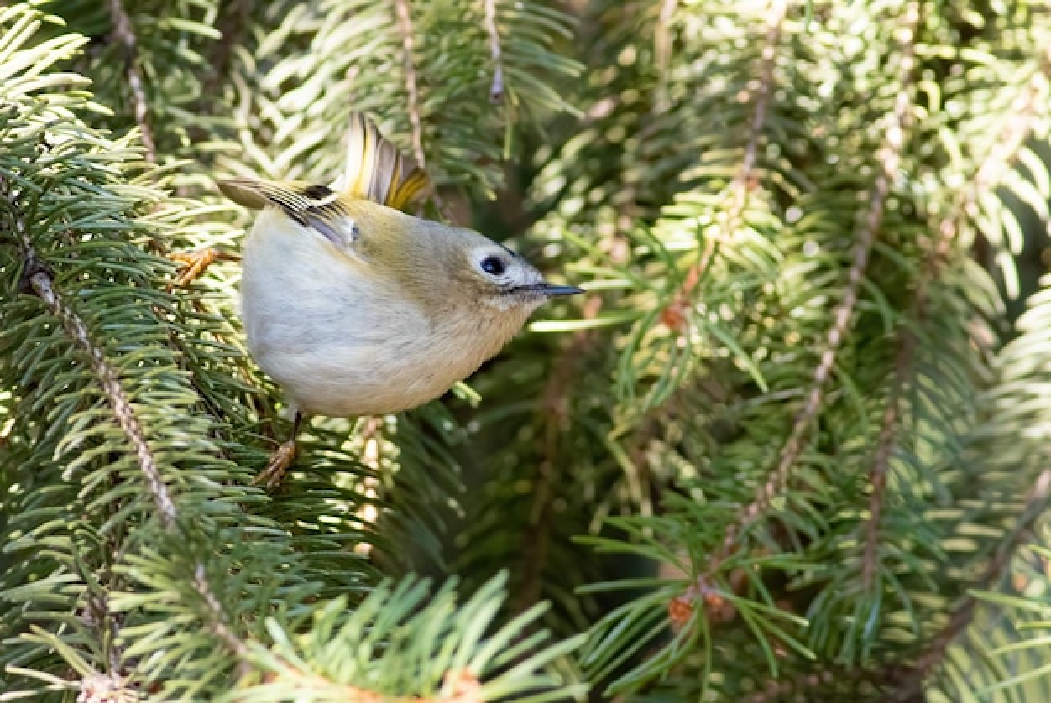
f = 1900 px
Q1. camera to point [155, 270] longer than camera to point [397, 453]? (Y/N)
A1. N

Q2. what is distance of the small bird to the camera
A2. 37.2 centimetres

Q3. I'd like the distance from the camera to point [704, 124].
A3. 38.4 centimetres

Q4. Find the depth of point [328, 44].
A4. 36.3 centimetres

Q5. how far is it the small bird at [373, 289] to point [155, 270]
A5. 6.4 centimetres

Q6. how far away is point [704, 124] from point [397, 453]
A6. 9.1 centimetres

